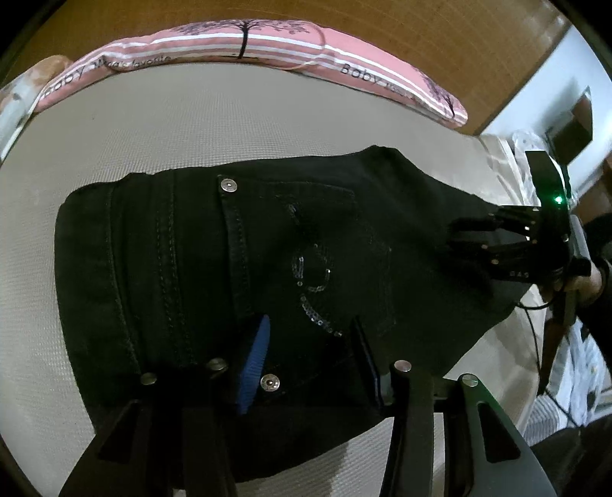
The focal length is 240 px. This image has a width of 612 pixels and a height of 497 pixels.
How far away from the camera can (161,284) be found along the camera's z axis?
3.66 inches

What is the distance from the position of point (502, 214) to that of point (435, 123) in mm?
461

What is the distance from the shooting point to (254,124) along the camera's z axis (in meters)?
0.220

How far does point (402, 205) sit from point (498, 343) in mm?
208

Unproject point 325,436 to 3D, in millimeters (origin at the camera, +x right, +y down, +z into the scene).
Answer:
(9, 89, 95)

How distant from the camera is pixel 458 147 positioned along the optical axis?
48.6 centimetres

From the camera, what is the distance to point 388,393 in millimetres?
64

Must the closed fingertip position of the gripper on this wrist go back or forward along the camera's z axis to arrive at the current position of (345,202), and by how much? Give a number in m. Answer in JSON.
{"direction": "forward", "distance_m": 0.044}

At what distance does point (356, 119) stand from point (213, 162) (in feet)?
0.798

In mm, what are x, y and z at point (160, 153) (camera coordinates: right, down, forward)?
(-128, -93, 164)

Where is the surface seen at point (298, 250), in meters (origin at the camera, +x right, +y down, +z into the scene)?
(-0.005, -0.005, 0.142)

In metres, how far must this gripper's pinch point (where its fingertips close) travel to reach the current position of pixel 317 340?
0.012

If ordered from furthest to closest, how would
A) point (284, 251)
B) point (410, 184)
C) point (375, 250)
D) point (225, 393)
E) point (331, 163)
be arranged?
point (410, 184), point (331, 163), point (375, 250), point (284, 251), point (225, 393)

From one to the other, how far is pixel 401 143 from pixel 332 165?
8.10 inches

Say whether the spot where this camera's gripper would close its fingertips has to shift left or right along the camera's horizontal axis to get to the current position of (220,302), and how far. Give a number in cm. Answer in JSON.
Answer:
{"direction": "left", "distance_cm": 4.1}

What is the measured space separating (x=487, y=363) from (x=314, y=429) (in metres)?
0.213

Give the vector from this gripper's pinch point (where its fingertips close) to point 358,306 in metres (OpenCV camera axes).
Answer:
(0.034, -0.004, 0.020)

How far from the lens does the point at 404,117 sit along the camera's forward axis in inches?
16.27

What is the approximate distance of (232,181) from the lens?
4.96 inches

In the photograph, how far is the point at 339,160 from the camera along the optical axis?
0.212 meters

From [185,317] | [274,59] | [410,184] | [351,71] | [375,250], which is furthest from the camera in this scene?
[351,71]

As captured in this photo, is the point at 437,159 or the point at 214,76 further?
the point at 437,159

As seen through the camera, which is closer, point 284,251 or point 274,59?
point 284,251

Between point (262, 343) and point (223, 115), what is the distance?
9.41 inches

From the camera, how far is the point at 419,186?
0.240 m

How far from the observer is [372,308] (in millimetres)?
155

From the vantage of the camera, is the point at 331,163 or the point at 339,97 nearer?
the point at 331,163
